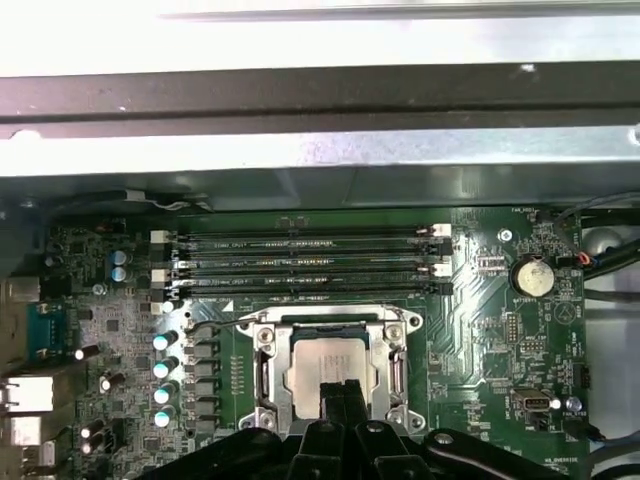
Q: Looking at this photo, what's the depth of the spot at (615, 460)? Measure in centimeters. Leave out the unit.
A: 22.9
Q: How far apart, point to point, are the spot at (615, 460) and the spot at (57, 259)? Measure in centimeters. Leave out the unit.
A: 34.0
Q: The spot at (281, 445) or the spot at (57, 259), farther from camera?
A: spot at (57, 259)
